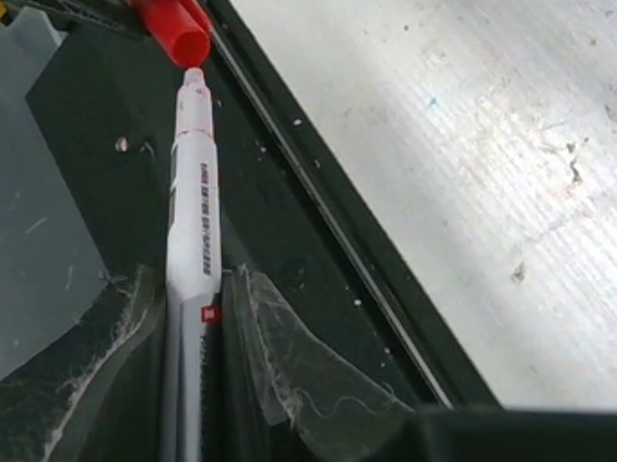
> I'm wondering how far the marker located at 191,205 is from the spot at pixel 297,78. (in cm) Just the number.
23.1
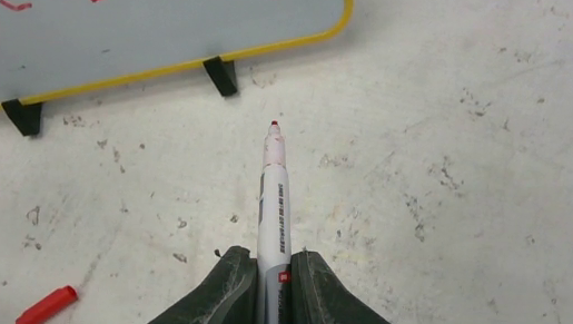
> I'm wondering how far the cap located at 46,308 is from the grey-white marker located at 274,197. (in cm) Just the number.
24.4
